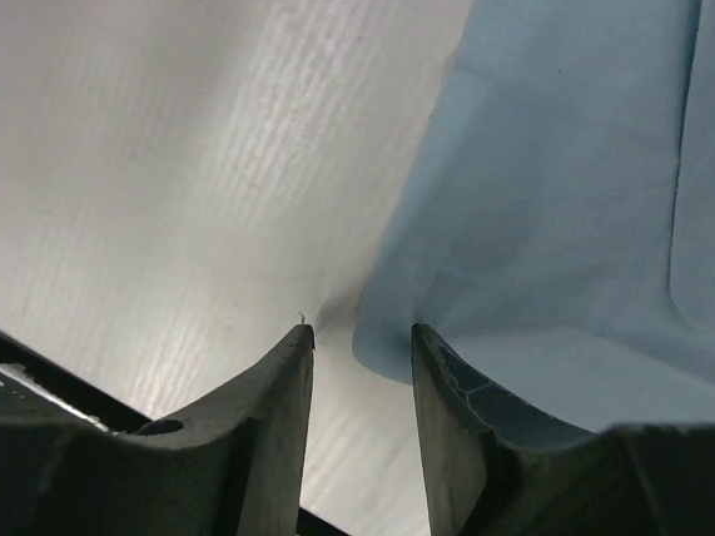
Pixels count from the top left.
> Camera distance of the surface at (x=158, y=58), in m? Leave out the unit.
0.135
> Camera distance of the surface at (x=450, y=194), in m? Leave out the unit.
0.132
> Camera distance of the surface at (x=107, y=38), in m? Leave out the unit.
0.136
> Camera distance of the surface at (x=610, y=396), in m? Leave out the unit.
0.144
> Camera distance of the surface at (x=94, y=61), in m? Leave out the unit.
0.139
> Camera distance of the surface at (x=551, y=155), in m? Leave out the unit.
0.123
